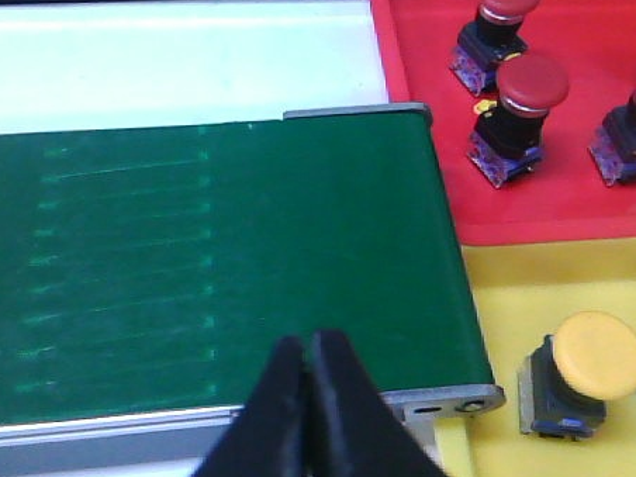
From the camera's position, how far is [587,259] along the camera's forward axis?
380mm

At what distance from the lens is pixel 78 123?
0.438 m

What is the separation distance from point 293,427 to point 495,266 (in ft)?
1.015

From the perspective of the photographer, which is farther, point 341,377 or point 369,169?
point 369,169

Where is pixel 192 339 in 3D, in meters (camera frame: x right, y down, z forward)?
(-0.053, 0.043, 0.296)

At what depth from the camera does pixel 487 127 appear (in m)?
0.401

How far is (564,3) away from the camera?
514 millimetres

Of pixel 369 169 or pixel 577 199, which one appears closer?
pixel 369 169

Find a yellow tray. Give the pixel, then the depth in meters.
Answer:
[507, 301], 0.385 meters

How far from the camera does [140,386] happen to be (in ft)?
0.936

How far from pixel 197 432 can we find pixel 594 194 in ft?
0.896

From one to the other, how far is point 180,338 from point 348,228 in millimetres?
92

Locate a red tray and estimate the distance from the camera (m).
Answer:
(422,89), 0.465 m

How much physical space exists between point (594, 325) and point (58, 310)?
0.747 ft

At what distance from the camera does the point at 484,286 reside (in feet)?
1.271

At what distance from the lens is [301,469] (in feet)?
0.265

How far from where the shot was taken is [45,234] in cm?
31.8

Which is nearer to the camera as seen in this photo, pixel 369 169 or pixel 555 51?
pixel 369 169

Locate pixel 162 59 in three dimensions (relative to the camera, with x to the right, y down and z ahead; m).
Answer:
(-0.107, -0.123, 0.471)
